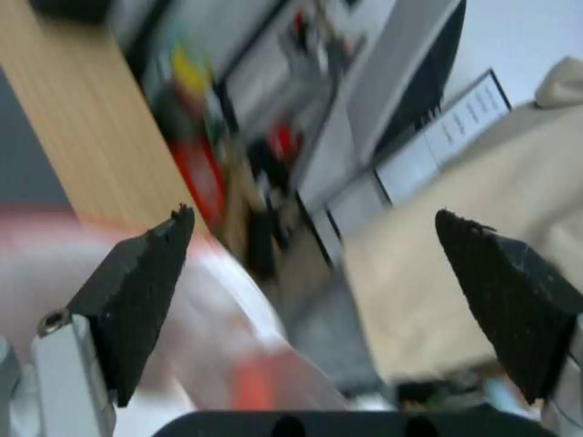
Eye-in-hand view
Distance between the spot at column 148, row 148 and the spot at column 507, row 292 please
a: 676 mm
b: 1041 mm
-> a
Taking depth into account, what's the distance between the spot at column 501, row 338 and the spot at column 102, row 68?
a: 471 mm
b: 1219 mm
c: 758 mm
d: 1960 mm
-> c
Distance from the spot at column 143, row 213 to the spot at column 352, row 355?
a: 879 mm
b: 579 mm
-> b
What is the depth value of the spot at column 507, row 292?
a: 85 mm
b: 180 mm
-> a
